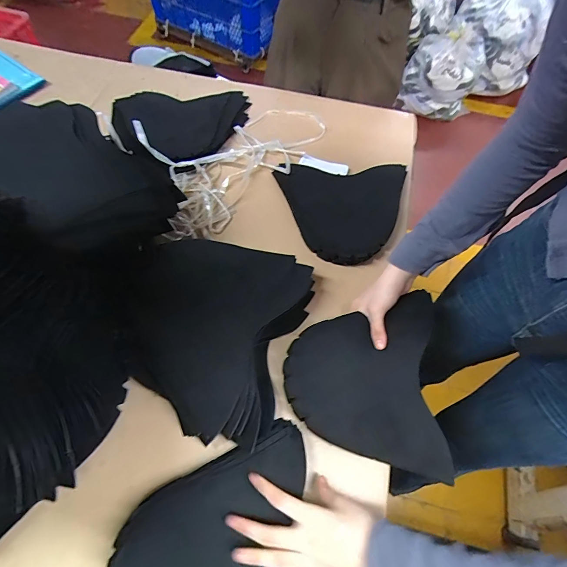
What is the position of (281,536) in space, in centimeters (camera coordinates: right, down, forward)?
(-0.2, 26.7, 34.9)

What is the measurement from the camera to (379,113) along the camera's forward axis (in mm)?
749

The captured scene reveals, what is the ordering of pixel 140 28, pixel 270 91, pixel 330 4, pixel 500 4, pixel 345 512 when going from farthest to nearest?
pixel 140 28 → pixel 500 4 → pixel 270 91 → pixel 330 4 → pixel 345 512

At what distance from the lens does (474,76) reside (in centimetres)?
162.7

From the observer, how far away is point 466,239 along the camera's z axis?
45.5 cm

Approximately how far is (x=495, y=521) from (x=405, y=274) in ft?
3.402

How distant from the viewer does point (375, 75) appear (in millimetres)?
728

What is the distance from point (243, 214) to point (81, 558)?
54.8 cm

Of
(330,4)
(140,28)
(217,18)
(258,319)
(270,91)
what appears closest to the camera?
(258,319)

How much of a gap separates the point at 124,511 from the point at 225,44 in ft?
7.667

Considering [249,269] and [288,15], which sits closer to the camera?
[249,269]

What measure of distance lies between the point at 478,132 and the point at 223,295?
2.127 meters

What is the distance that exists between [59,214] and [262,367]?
33.3 centimetres

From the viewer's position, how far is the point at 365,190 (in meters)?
0.653

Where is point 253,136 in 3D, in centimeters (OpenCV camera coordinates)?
(-6.5, -31.5, 70.7)

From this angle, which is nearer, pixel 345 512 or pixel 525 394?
pixel 345 512

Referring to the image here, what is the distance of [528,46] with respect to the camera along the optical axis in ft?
5.509

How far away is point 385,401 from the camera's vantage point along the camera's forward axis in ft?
1.476

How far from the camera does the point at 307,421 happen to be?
17.53 inches

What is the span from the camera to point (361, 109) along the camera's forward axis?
0.757 meters

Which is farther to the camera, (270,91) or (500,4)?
(500,4)

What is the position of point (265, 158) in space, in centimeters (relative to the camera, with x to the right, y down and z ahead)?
(-3.8, -26.1, 69.1)

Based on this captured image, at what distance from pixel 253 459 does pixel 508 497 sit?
3.518 feet
